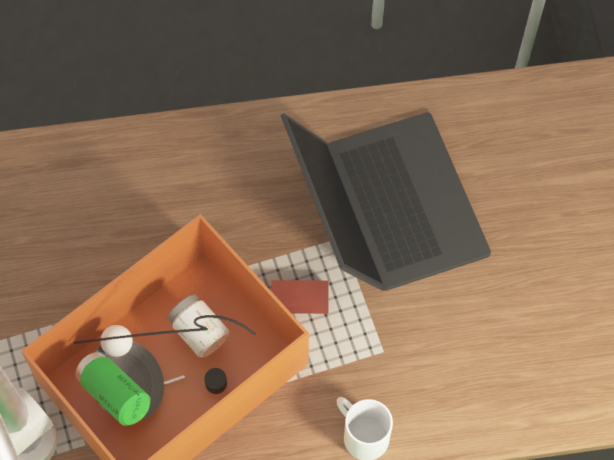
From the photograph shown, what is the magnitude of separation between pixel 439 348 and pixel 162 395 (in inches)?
20.39

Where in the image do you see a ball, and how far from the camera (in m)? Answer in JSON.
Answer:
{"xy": [116, 344], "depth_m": 2.685}

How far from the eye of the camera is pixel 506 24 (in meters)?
3.834

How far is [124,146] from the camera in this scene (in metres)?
2.980

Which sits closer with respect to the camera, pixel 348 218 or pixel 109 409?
pixel 109 409

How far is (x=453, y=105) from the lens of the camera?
302.2 centimetres

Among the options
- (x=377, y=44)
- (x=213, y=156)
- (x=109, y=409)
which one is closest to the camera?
(x=109, y=409)

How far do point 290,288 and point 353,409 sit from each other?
0.278 meters

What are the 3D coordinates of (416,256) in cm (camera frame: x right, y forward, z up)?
(20.7, 287.6, -5.0)

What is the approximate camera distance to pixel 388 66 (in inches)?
148.95

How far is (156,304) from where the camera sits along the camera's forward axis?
284.3 centimetres

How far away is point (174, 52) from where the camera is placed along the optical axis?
3795 mm

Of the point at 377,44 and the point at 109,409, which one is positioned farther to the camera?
the point at 377,44

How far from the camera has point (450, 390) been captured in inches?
109.57

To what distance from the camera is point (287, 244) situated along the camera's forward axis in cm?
289.8

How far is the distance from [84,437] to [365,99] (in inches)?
34.33

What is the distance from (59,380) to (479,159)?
913 mm

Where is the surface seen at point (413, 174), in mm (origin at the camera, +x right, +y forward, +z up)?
(206, 2946, 108)
